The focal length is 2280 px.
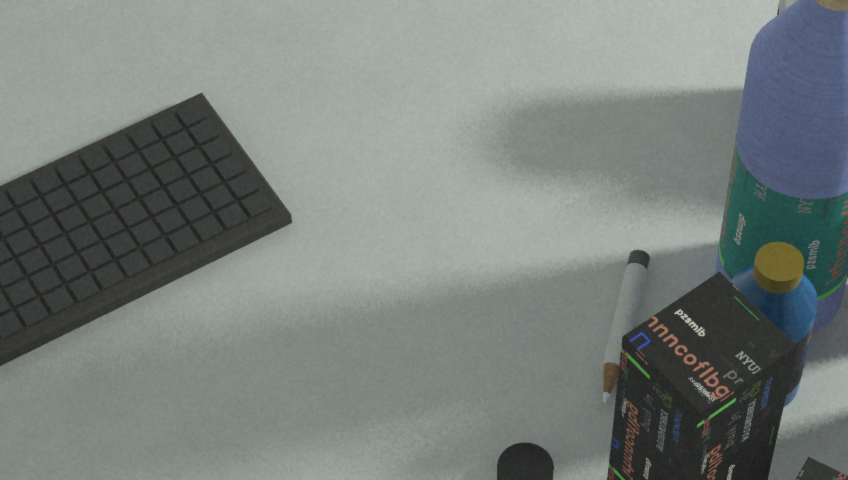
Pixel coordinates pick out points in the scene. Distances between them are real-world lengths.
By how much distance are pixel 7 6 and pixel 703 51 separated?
520 millimetres

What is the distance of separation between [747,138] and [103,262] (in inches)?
17.68

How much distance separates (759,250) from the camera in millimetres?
1410

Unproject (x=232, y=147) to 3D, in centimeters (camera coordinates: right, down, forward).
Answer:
(-13.5, -6.5, 161.2)

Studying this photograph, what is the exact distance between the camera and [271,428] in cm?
149.1

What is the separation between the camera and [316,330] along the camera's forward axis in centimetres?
153.6

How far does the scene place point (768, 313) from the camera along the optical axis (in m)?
1.415

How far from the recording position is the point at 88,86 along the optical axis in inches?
65.56

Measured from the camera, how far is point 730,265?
1.500 meters

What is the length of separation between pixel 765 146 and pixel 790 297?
3.87 inches

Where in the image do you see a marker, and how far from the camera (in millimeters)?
(624, 316), 1523 millimeters

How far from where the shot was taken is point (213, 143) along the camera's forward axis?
1611 millimetres

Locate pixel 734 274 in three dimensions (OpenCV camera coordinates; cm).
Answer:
(20.4, 2.3, 150.1)

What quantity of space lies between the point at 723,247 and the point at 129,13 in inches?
19.53

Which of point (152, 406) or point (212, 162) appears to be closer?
point (152, 406)

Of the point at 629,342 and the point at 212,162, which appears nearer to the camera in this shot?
the point at 629,342

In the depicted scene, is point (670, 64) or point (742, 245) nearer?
point (742, 245)

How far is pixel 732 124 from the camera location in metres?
1.638
